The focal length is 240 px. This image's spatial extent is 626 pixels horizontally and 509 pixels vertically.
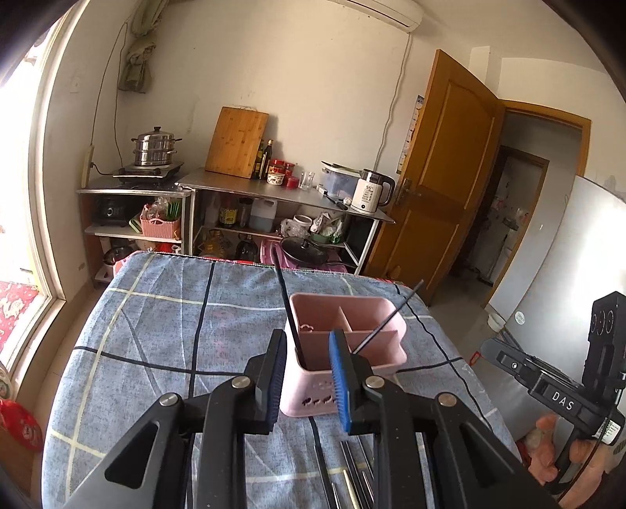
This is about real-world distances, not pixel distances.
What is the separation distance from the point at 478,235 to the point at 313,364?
3.535 m

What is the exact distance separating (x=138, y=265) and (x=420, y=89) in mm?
2022

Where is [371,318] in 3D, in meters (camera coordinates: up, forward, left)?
(-0.064, 0.342, -0.089)

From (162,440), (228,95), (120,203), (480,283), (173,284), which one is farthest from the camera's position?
(480,283)

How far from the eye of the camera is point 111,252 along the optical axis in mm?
1156

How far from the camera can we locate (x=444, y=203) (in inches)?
57.09

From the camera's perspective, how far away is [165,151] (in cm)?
100.8

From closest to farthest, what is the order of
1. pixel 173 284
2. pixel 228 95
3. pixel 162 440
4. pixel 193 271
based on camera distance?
pixel 162 440
pixel 173 284
pixel 193 271
pixel 228 95

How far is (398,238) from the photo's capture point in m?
1.538

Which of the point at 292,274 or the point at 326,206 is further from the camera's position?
the point at 326,206

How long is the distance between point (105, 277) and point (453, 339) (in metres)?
2.656

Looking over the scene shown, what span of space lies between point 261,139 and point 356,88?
2.466 feet

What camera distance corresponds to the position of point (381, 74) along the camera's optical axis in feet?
3.927

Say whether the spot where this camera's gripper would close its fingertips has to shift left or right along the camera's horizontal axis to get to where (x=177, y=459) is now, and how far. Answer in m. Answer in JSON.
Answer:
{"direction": "left", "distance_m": 0.038}

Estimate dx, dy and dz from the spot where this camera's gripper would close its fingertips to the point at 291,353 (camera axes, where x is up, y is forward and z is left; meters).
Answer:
(-0.056, 0.135, 0.021)

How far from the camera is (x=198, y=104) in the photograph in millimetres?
1126

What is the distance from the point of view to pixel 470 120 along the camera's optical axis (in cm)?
111.4

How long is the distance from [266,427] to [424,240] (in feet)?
5.797

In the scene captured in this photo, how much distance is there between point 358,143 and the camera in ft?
4.844

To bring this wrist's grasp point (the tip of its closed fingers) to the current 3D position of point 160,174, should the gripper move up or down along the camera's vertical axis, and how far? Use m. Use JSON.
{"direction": "up", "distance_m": 0.533}

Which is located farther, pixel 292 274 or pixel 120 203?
pixel 120 203

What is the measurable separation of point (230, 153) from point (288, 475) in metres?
1.544

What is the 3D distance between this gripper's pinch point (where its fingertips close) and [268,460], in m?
0.215

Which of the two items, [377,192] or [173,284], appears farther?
[377,192]

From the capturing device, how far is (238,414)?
6.5 centimetres

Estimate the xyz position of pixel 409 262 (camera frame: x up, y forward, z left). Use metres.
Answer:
(0.089, 1.674, -0.737)

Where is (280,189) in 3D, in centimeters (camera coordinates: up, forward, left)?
(48.3, 131.3, 16.8)
